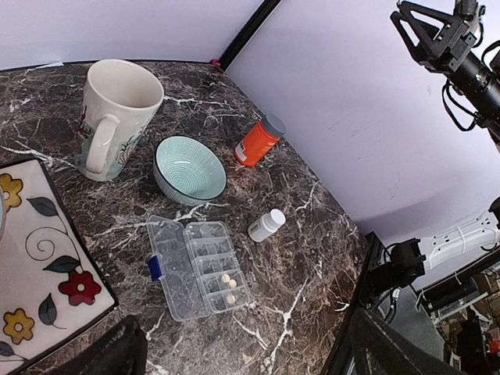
Query: Relative to where the hand is now, is the pale green bowl at 188,171 left or right?
Result: left
Query: Aligning with the mug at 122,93. Lateral correction? Vertical correction?
Result: left: 15.6 centimeters / up: 7.5 centimeters
Query: Forward gap along the gripper's pointing direction between gripper tips and the pale green bowl at 188,171?
Result: 32.0 centimeters
Query: fingertips to the orange bottle, forward component along the approach axis only?
Result: 42.1 centimeters
Query: Camera distance of the mug?
Result: 29.9 centimeters
Query: Identify whether the orange bottle is left or right of the gripper in the image.
Result: right
